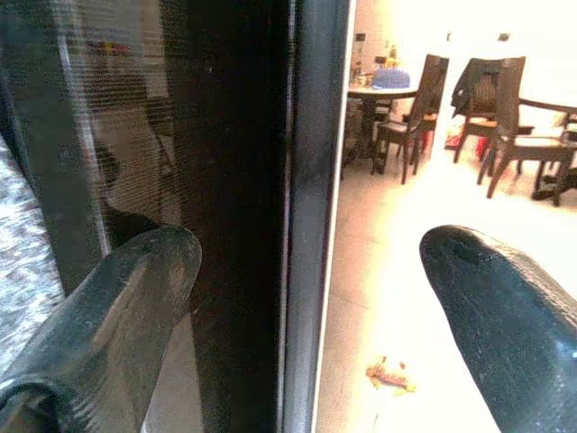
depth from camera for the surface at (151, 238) Approx. 81 mm.
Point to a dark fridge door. (312, 180)
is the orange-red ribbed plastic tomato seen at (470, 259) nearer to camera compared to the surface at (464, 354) Orange-red ribbed plastic tomato not visible.
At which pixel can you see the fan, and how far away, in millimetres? Fan not found.
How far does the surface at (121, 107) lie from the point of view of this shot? Approx. 84 mm.
